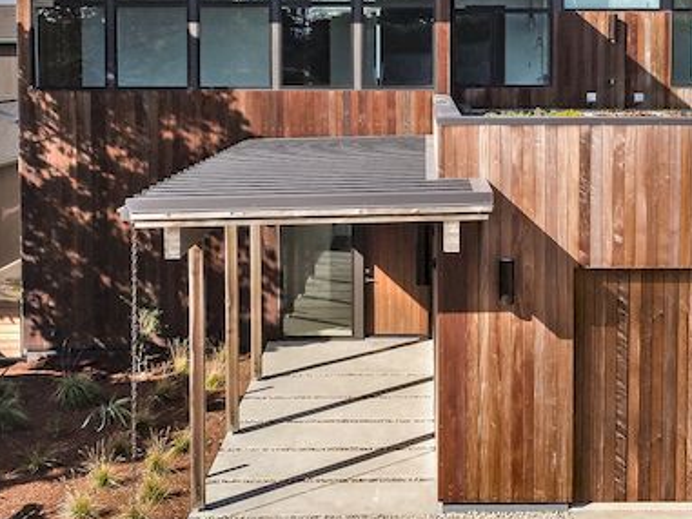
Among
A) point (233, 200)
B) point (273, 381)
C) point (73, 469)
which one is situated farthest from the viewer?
point (273, 381)

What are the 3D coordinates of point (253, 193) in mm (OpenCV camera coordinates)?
(-717, -529, 8871)

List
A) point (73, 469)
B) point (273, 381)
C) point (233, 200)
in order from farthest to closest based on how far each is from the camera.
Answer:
point (273, 381) → point (73, 469) → point (233, 200)

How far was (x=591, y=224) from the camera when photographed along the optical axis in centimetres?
935

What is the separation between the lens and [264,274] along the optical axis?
50.6 ft

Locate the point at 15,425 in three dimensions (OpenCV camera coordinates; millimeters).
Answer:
(-3699, 1854, 13174)

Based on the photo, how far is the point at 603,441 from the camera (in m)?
9.63

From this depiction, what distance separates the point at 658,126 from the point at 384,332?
24.1 feet

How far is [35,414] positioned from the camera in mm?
13649

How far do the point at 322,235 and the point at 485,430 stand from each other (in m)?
6.29

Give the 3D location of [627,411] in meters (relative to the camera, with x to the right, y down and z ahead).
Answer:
(2.45, 1.31, 9.60)

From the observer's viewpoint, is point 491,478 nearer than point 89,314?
Yes

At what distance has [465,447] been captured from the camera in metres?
9.56

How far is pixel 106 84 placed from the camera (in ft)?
50.6

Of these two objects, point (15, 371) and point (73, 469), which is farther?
point (15, 371)

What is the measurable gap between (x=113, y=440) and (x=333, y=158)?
3.72 metres

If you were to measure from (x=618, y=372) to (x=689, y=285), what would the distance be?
97 cm

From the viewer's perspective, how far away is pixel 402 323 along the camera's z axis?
15.8 metres

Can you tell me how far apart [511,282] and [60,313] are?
841 cm

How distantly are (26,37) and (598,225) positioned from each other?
30.4 ft

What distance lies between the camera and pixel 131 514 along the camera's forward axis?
989 cm

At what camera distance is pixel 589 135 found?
9.24 m
